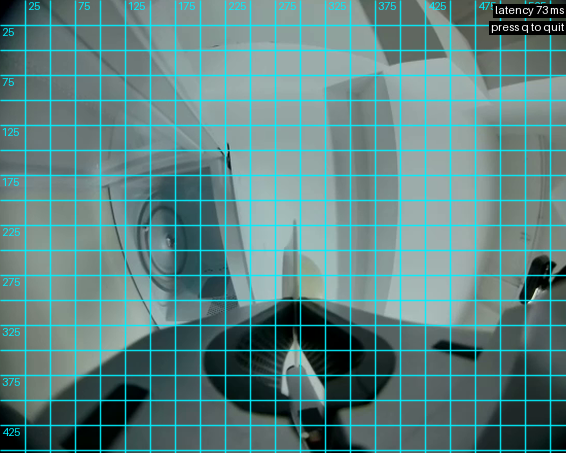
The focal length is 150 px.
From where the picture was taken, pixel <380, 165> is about 0.471 m away.
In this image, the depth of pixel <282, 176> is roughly 0.513 m.
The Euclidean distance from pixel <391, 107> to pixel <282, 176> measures 0.434 m.
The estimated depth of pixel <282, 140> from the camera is 0.486 m.
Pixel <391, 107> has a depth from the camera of 0.349 m.
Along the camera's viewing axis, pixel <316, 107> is 0.472 m out.
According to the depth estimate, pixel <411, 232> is 0.449 m from the camera.
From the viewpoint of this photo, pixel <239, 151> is 0.475 m away.
